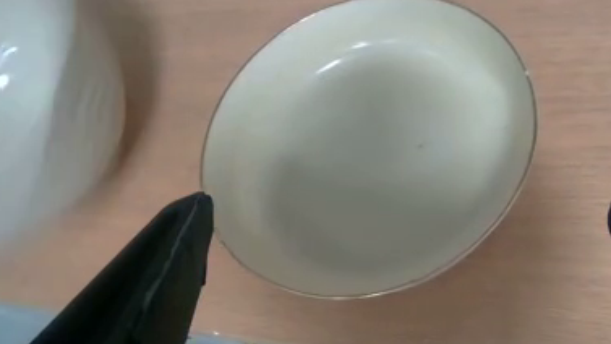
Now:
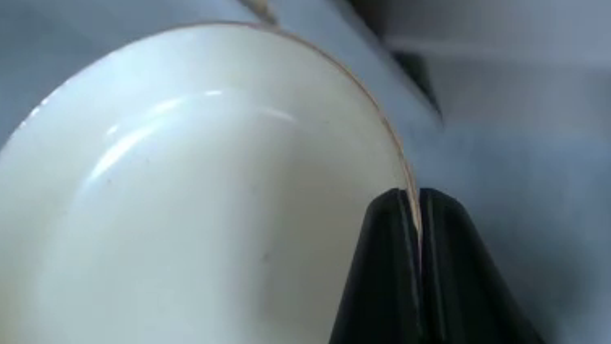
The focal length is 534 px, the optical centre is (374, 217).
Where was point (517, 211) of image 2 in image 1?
out of view
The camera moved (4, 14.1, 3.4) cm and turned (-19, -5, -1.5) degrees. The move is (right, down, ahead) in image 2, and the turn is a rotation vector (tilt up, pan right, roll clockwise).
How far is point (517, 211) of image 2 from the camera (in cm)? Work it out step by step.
Same point in image 1: out of view, so can't triangulate
Depth ~ 91.5 cm
